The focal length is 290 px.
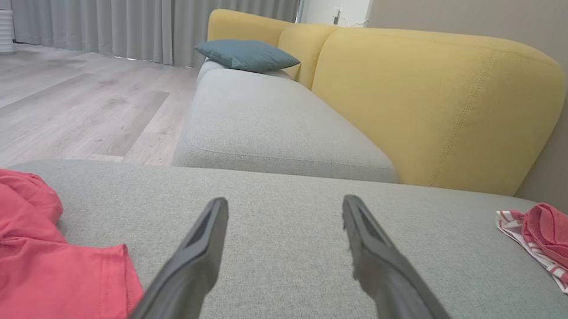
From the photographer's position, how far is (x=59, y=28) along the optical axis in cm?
315.1

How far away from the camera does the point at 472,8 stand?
1.052 metres

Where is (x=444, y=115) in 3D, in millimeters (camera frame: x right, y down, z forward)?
(379, -103, 695)

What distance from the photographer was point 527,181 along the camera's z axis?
0.779 meters

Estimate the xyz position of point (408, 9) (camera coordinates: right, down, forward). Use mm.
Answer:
(596, -717, 1432)

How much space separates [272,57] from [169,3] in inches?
86.66

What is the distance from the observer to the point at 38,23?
10.126ft

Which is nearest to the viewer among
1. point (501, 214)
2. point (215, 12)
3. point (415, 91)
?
point (501, 214)

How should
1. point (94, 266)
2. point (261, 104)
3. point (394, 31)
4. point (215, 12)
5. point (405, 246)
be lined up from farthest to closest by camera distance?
point (215, 12) > point (394, 31) > point (261, 104) > point (405, 246) > point (94, 266)

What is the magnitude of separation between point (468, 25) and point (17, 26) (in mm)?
4125

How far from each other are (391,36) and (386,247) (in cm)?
110.8

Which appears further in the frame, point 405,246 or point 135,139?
point 135,139

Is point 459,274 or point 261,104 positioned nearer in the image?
point 459,274

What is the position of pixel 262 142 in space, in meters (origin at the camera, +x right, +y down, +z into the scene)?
(-0.049, -0.040, 0.686)

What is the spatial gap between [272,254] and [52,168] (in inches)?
13.64

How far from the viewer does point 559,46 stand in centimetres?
75.0

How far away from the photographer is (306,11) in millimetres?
3154

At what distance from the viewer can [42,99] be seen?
1668 mm

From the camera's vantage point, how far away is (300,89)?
142.4cm

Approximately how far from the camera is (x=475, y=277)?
317 millimetres

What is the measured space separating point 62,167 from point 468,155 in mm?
802

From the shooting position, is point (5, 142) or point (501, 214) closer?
point (501, 214)

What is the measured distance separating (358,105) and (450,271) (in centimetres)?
85.7
